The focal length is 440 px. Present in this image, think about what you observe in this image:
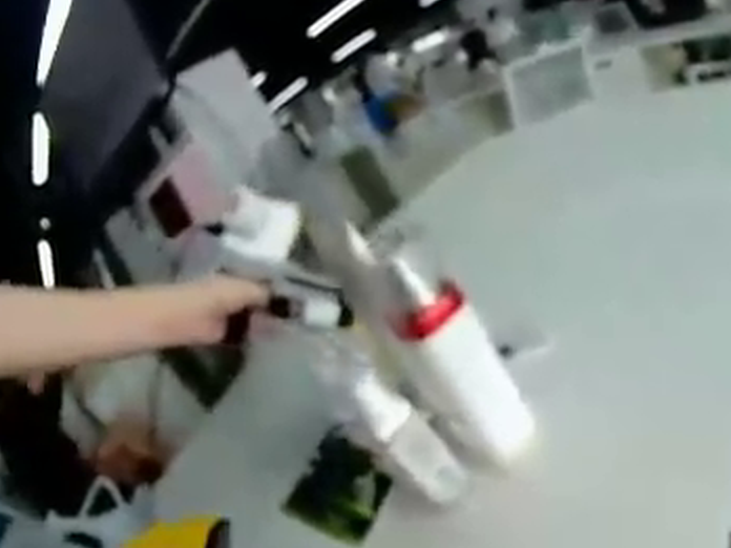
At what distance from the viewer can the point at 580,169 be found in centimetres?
62.6

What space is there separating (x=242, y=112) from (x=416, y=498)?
175.08 inches

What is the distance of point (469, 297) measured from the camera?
475 mm

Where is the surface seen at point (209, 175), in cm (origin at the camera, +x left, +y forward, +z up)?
(29.0, 76.6, 18.1)

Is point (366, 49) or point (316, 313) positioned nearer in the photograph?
point (316, 313)

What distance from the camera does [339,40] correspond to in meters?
4.874

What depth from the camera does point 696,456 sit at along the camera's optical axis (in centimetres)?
17.9

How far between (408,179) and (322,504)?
9.206 feet

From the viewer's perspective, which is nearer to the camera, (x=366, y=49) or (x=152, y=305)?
(x=152, y=305)

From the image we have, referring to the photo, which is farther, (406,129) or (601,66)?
(406,129)

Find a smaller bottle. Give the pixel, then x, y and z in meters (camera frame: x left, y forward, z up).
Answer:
[402, 435], at (-0.018, 0.233, -0.088)

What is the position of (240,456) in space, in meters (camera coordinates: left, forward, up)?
(0.156, 0.480, -0.205)

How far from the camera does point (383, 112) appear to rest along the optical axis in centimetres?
293.6

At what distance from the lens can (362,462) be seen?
345 mm

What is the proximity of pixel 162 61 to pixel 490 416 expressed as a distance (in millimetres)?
625

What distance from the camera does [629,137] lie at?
2.080ft

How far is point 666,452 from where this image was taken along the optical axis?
19.4 centimetres

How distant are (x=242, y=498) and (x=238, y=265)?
233 mm
